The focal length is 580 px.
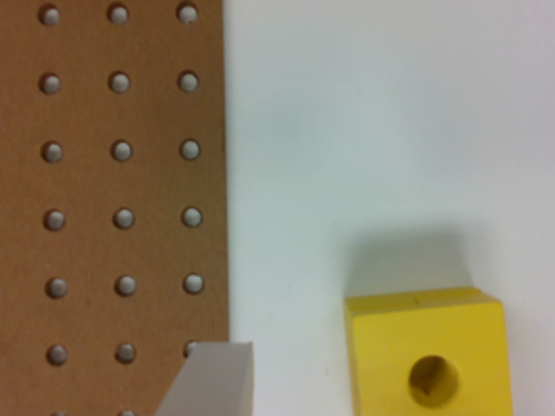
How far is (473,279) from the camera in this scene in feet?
0.725

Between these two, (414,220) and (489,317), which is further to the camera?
(414,220)

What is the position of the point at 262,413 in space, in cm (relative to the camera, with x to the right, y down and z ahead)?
(-0.6, 7.8, 22.3)

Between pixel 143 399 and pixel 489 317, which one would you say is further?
pixel 143 399

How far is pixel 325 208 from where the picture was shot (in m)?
0.221

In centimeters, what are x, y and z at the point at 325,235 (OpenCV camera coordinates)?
(1.8, 1.1, 22.1)

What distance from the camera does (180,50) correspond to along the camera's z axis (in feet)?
0.714

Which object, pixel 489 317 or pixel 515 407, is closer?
pixel 489 317

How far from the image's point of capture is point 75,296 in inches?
8.65

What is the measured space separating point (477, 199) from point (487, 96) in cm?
3.9

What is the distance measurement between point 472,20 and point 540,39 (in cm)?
2.7

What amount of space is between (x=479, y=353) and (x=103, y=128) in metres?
0.154

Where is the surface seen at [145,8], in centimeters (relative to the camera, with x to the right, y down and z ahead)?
(-4.8, -7.3, 21.7)

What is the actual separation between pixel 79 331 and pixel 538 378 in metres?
0.173

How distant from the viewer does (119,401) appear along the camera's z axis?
220mm

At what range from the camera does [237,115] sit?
22.1 cm

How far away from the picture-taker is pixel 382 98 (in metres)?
0.220

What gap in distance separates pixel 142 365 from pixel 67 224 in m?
0.059

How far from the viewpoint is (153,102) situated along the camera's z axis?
0.715ft

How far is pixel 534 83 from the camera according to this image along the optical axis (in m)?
0.219

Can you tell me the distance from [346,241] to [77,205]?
10.1 centimetres
